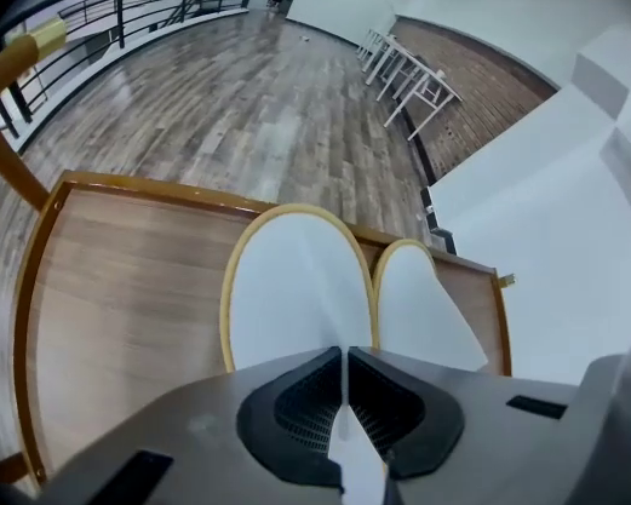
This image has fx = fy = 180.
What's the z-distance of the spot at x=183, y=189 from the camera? I'd say 12.8 centimeters.
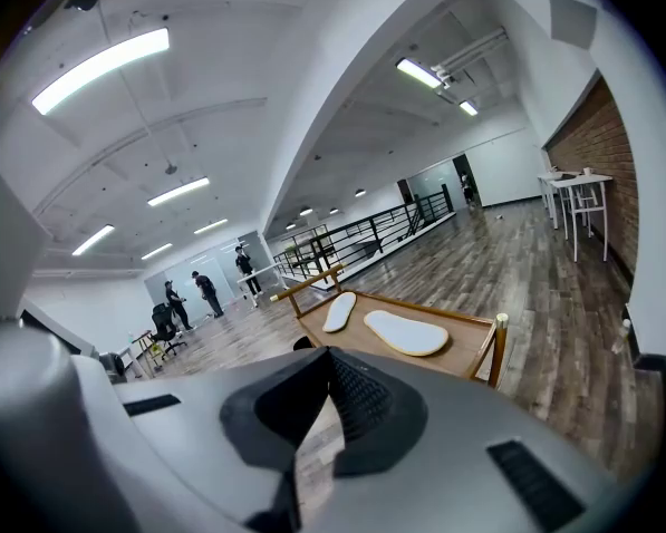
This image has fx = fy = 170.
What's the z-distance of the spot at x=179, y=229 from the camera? I'd say 468.3 centimeters.
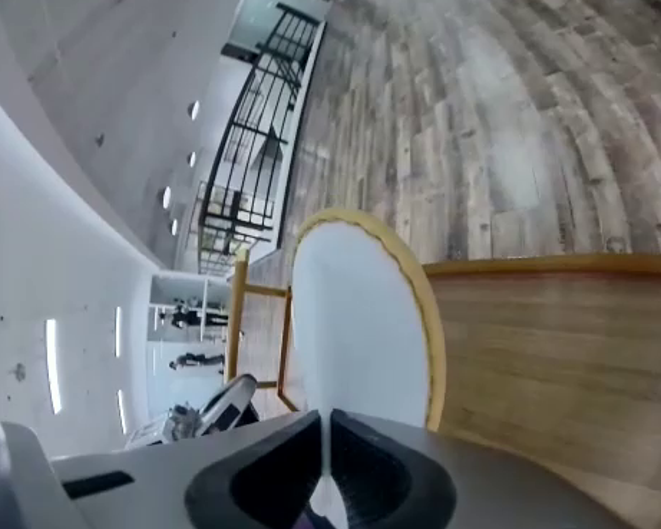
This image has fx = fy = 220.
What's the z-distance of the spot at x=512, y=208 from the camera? I'd say 68.3 centimeters.
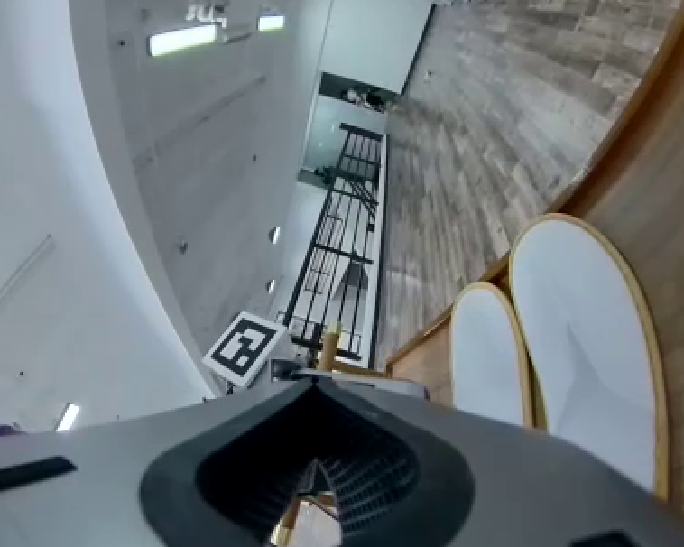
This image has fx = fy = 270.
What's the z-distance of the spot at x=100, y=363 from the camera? I'd say 307.9 centimeters.
